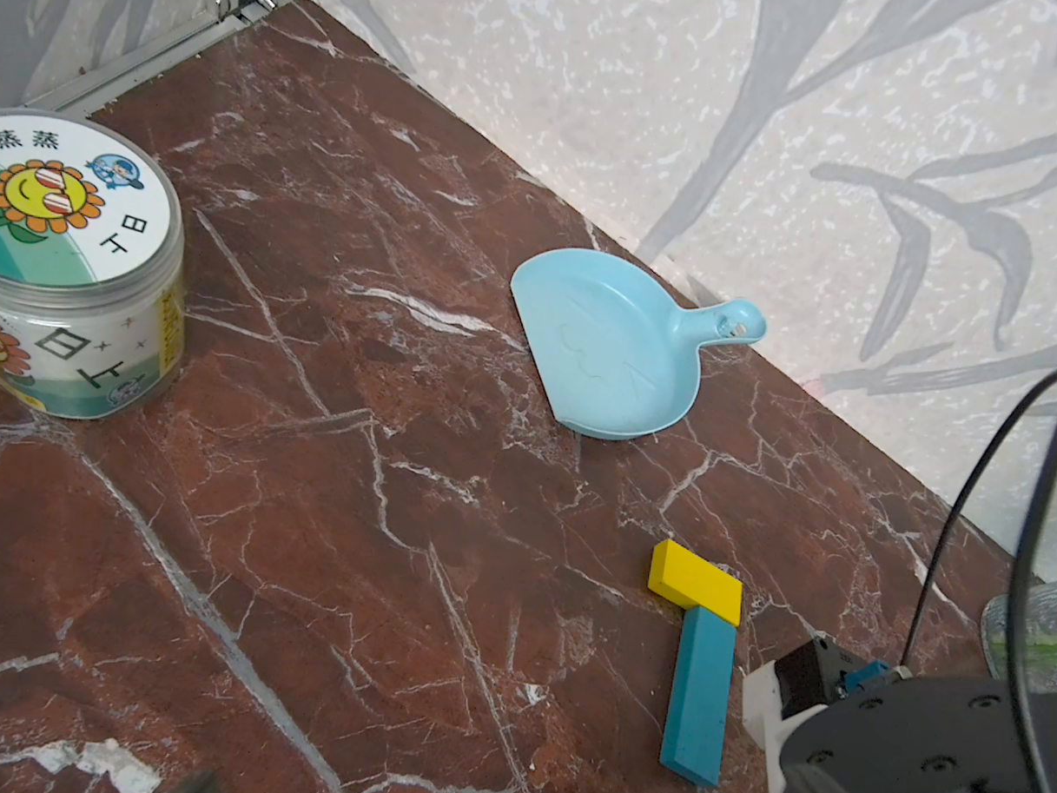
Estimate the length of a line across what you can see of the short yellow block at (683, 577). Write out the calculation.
Physical span ≈ 6.5 cm
Edge pixels: (651, 561), (741, 606)
Apparent span = √((741 - 651)² + (606 - 561)²) = 101 px
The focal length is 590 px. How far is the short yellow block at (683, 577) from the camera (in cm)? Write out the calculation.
Distance = focal length · physical span / apparent span = 590 · 6.5 / 101 = 38.0 cm
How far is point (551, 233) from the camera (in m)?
0.473
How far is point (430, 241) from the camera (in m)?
0.411
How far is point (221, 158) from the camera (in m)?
0.363
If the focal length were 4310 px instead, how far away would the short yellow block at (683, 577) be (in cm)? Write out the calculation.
Distance = focal length · physical span / apparent span = 4310 · 6.5 / 101 = 277.4 cm
